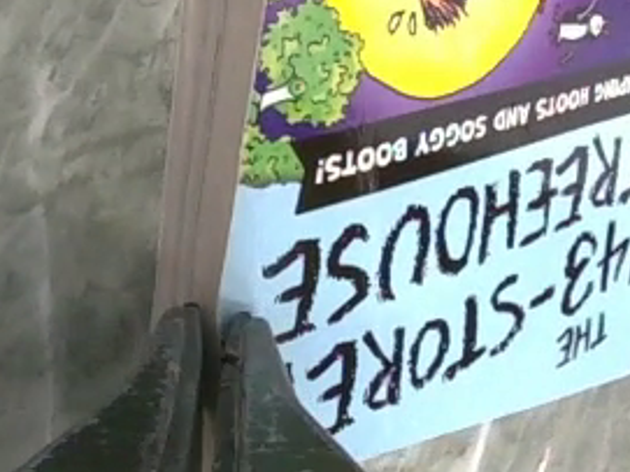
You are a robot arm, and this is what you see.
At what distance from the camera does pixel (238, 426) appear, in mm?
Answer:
97 millimeters.
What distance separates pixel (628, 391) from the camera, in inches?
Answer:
11.6 inches.
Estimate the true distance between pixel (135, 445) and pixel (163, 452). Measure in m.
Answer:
0.003 meters.
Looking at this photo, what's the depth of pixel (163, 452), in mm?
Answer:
91 millimeters.
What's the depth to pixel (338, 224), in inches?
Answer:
6.3 inches.
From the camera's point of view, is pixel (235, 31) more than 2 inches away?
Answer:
Yes.
